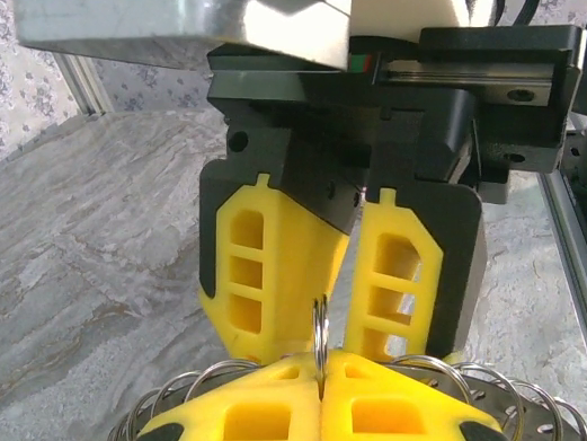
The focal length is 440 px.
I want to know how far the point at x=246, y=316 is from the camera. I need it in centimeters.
Around 12.3 centimeters.

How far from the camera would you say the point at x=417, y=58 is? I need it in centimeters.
Around 10.3 centimeters.

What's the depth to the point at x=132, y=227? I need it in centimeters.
46.9 centimeters.

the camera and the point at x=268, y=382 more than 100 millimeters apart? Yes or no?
no

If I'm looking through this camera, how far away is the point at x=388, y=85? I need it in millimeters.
The point at x=388, y=85 sits about 103 millimeters away.

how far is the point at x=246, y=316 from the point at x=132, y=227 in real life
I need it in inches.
approx 14.9 inches

